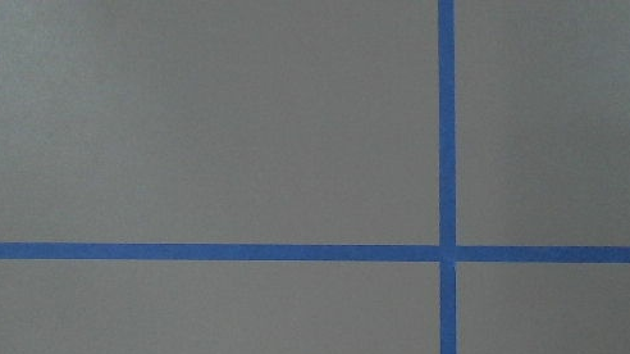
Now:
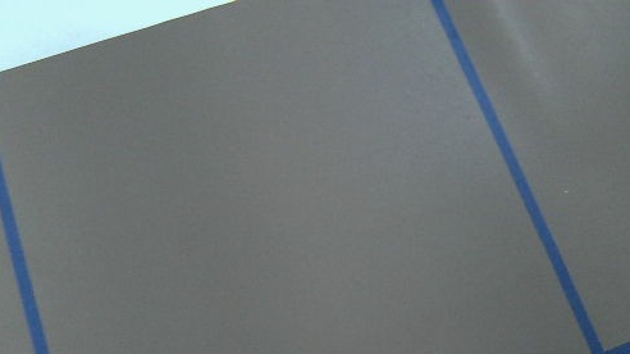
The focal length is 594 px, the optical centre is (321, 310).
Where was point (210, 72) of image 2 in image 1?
out of view
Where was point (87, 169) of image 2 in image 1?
out of view
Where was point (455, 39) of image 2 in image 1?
out of view
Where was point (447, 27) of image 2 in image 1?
out of view
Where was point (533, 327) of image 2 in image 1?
out of view
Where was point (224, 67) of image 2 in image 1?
out of view
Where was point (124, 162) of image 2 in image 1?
out of view
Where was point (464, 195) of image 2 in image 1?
out of view
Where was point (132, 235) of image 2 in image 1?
out of view
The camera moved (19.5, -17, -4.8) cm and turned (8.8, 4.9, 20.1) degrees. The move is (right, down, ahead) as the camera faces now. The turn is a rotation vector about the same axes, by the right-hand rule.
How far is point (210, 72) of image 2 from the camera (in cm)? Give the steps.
Same point in image 1: out of view, so can't triangulate
Depth by eye ≈ 50.1 cm
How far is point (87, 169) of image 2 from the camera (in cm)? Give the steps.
Same point in image 1: out of view, so can't triangulate
Depth by eye ≈ 48.0 cm
